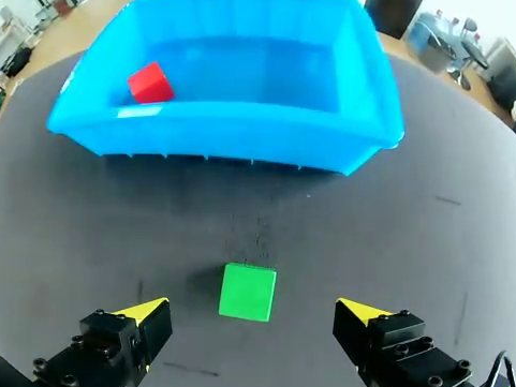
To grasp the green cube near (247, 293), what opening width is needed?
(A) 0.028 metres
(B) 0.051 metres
A
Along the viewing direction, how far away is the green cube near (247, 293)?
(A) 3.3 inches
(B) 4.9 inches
B
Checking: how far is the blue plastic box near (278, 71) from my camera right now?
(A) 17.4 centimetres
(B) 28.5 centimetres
A
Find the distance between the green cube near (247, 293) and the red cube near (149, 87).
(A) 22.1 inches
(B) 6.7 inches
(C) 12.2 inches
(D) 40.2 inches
B
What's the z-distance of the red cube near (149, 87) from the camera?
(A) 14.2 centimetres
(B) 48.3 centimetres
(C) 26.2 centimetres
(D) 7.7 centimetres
A
